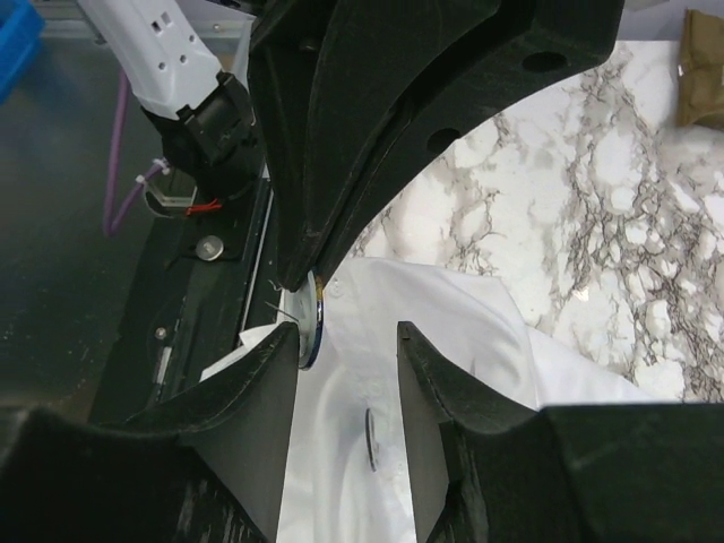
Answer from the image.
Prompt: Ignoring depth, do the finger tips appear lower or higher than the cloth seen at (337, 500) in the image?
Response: Higher

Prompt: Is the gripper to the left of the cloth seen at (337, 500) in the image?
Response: No

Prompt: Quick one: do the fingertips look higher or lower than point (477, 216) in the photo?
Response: Lower

